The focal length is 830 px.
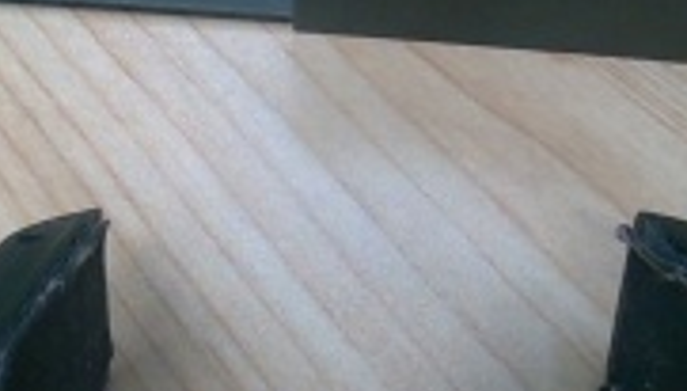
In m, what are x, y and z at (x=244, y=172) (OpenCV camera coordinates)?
(-0.015, -0.003, 0.121)

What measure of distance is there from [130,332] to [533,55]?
0.077 metres

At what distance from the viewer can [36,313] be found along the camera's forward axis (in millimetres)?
68

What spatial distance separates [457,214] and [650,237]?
1.42 inches

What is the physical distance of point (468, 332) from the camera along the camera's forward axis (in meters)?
0.110

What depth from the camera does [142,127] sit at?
12.5cm

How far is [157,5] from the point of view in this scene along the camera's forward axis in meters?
0.136

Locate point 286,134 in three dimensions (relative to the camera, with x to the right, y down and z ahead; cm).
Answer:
(-0.9, -0.9, 12.5)

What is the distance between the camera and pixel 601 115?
131 millimetres

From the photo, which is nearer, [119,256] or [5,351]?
[5,351]

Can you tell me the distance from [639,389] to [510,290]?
0.029 metres

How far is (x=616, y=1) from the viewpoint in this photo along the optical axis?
0.418 feet

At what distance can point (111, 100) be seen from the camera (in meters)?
0.127

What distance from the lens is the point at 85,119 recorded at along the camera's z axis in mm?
125

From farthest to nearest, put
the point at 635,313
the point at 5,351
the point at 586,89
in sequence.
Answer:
1. the point at 586,89
2. the point at 635,313
3. the point at 5,351

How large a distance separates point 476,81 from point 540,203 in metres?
0.023

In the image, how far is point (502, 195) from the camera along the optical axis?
122 mm

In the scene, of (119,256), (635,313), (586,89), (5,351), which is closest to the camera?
(5,351)

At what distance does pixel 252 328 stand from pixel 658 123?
0.230 ft

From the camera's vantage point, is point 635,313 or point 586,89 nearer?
point 635,313

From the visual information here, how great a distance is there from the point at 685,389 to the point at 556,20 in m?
0.069

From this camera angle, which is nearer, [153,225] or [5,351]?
[5,351]

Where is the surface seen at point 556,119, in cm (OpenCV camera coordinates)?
(3.2, -1.1, 13.0)
